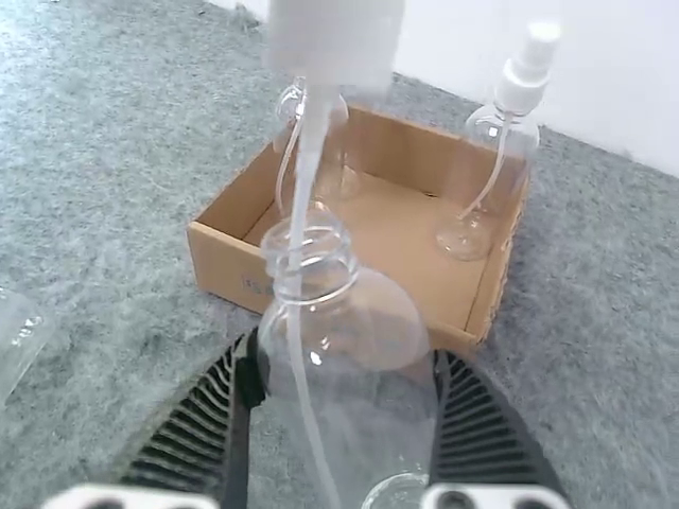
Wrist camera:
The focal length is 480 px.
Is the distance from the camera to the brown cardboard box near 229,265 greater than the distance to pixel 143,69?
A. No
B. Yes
A. No
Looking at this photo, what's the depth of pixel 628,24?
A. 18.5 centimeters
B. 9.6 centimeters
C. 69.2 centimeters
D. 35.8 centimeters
D. 35.8 centimeters
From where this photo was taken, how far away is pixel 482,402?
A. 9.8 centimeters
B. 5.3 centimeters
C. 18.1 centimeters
A. 9.8 centimeters
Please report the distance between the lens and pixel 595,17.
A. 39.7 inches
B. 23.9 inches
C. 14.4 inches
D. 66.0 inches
C. 14.4 inches
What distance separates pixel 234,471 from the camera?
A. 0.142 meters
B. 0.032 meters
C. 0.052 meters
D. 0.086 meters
D. 0.086 meters
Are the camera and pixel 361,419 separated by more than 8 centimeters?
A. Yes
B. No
A. Yes
